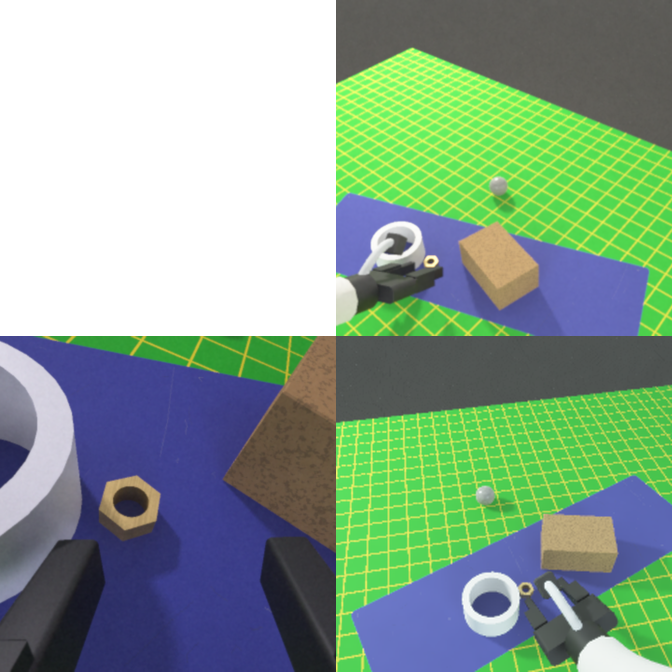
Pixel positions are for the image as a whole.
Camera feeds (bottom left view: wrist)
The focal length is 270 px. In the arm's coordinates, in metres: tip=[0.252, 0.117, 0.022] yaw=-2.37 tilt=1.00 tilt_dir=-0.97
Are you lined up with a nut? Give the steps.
Nut: pixel (134, 494)
Going straight down, the gripper lands at: (160, 585)
Error right in the picture ≈ -0.016 m
Error up in the picture ≈ 0.042 m
Picture right, in the arm's axes = (cos(yaw), sin(yaw)) = (cos(-2.37), sin(-2.37)) = (-0.717, -0.697)
Picture up, in the arm's axes = (-sin(yaw), cos(yaw)) = (0.697, -0.717)
Move = error right · picture right + error up · picture up = -0.016 · (-0.717, -0.697) + 0.042 · (0.697, -0.717) = (0.041, -0.019) m
Target = tip + move = (0.252, 0.117) + (0.041, -0.019) = (0.293, 0.098) m
Distance to move = √(0.041² + (-0.019)²) = 0.045 m
Lined up (within 0.02 m)? 0.045 ≥ 0.02, so no
